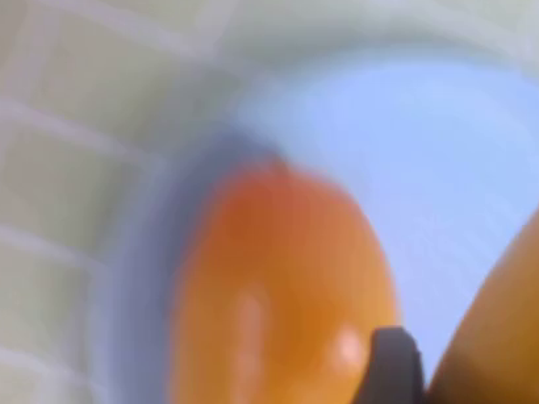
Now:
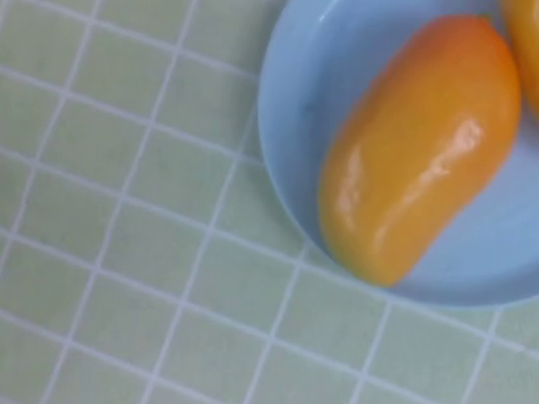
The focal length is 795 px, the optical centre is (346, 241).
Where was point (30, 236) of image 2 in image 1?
out of view
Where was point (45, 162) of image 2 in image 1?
out of view
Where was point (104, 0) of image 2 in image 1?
out of view
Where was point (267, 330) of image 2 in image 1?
out of view
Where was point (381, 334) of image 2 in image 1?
out of view
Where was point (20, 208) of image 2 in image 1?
out of view
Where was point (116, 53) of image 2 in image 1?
out of view
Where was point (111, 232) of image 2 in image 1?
out of view
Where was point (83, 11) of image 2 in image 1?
out of view
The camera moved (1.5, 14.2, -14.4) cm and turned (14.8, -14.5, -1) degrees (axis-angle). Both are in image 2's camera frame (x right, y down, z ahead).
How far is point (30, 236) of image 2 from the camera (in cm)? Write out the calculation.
Same point in image 1: out of view, so can't triangulate
Estimated depth ≈ 40.8 cm
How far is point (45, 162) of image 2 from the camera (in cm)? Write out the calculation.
Same point in image 1: out of view, so can't triangulate
Estimated depth ≈ 41.0 cm
